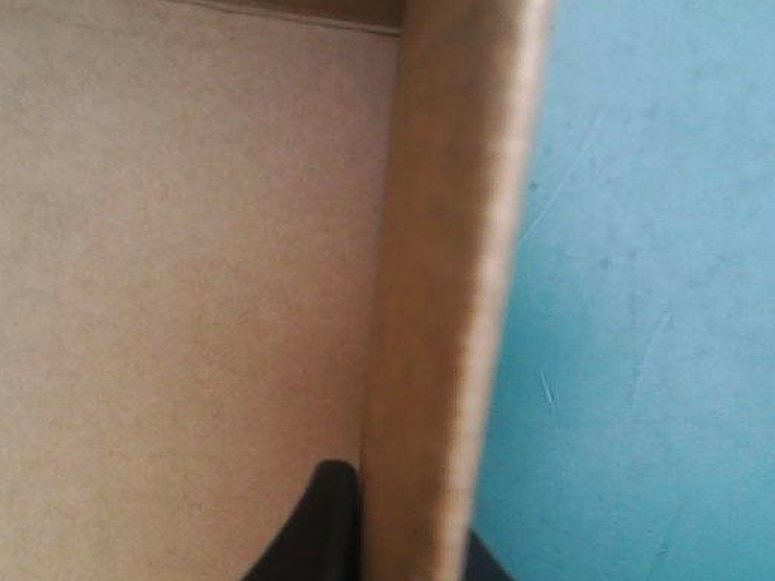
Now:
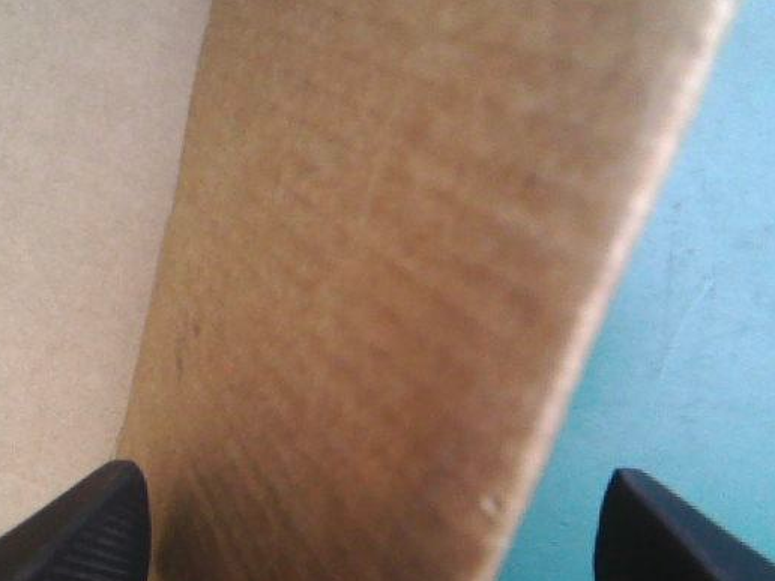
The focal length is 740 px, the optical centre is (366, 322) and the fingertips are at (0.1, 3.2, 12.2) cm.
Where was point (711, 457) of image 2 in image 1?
[686, 467]
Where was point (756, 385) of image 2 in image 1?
[718, 400]
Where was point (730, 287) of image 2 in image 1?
[685, 319]
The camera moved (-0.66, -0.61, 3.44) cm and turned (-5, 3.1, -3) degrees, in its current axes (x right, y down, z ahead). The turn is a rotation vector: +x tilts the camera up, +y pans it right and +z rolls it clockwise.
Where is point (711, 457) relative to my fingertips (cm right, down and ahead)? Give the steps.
In image 1: (686, 467)
Lens distortion: small
Corrected for the turn = (686, 467) rotated by (5, -3.1, 3) degrees = (629, 413)
Shift in x = 629 - 711 = -82 px
Pixels from centre = 629 - 366 = 263 px
Depth = (focal length * move right - pixels from centre * move ahead) / shift = (740 * (-0.66) - 263 * 3.44) / (-82) = (-488.4 - 904.72) / (-82) = -1393.12 / (-82) = 17.0 cm
Right of the camera = (x - centre x) * depth / focal length = (711 - 366) * 17.0 / 740 = 7.9 cm
Down from the camera = (y - centre y) * depth / focal length = (457 - 322) * 17.0 / 740 = 3.1 cm
From the fingertips = (right, down, depth) - fingertips = (7.9, 3.1, 17.0) - (0.1, 3.2, 12.2) = (7.8, -0.1, 4.8) cm
Between the fingers? no
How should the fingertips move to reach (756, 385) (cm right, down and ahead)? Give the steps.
In image 1: (718, 400)
Lens distortion: small
Corrected for the turn = (718, 400) rotated by (5, -3.1, 3) degrees = (665, 351)
Shift in x = 665 - 756 = -91 px
Pixels from centre = 665 - 366 = 299 px
Depth = (focal length * move right - pixels from centre * move ahead) / shift = (740 * (-0.66) - 299 * 3.44) / (-91) = (-488.4 - 1028.56) / (-91) = -1516.96 / (-91) = 16.7 cm
Right of the camera = (x - centre x) * depth / focal length = (756 - 366) * 16.7 / 740 = 8.8 cm
Down from the camera = (y - centre y) * depth / focal length = (385 - 322) * 16.7 / 740 = 1.4 cm
From the fingertips = (right, down, depth) - fingertips = (8.8, 1.4, 16.7) - (0.1, 3.2, 12.2) = (8.7, -1.8, 4.5) cm
Between the fingers? no
